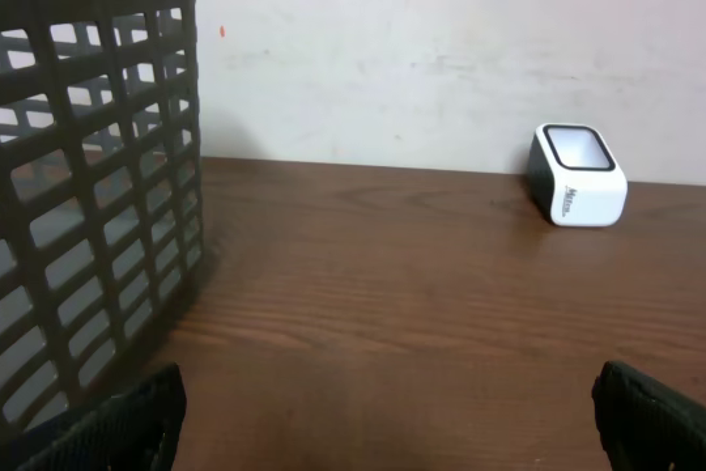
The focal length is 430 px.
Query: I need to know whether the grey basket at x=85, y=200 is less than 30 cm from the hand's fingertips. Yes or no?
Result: Yes.
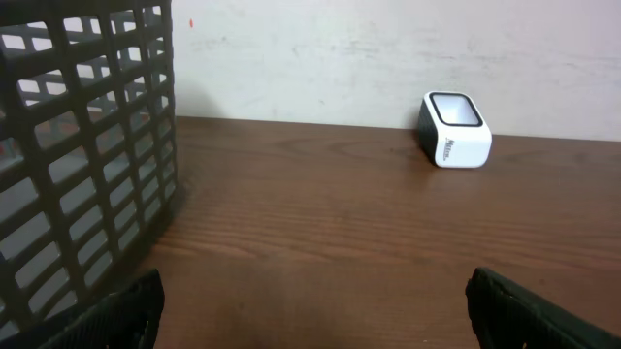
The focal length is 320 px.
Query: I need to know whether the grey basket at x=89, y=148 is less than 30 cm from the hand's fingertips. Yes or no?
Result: Yes.
